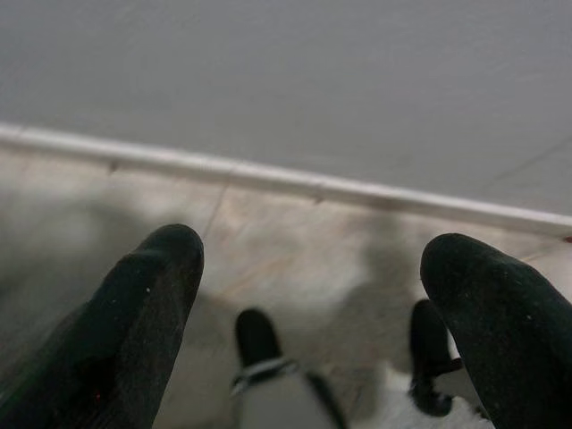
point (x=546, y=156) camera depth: 420 mm
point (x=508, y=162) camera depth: 444 mm
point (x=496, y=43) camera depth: 252 mm
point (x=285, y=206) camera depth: 639 mm
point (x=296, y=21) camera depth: 255 mm
